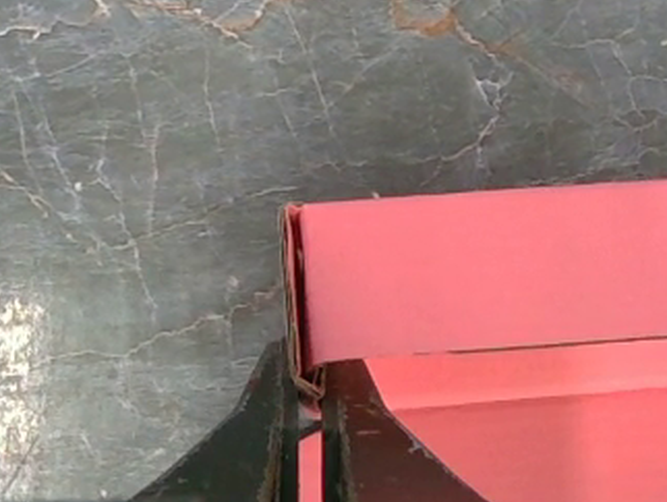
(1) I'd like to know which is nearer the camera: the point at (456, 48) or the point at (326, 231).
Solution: the point at (326, 231)
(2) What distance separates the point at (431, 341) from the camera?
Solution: about 108 mm
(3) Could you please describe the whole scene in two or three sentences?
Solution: A pink cardboard object with folded edges rests on a dark grey-green, stone-like surface crossed by pale and rusty veins. Two dark gripper fingers come in from the bottom of the view and meet at the cardboard's edge. A bright patch of light reflects off the surface at the left.
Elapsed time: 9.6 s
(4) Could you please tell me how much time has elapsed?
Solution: The elapsed time is 9.6 seconds.
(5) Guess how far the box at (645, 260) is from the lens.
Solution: about 110 mm
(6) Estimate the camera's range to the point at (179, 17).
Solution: about 190 mm
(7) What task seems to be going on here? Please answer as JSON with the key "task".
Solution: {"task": "gripping or folding a flap of a pink cardboard box"}
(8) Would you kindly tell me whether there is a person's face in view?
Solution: No, there isn't.
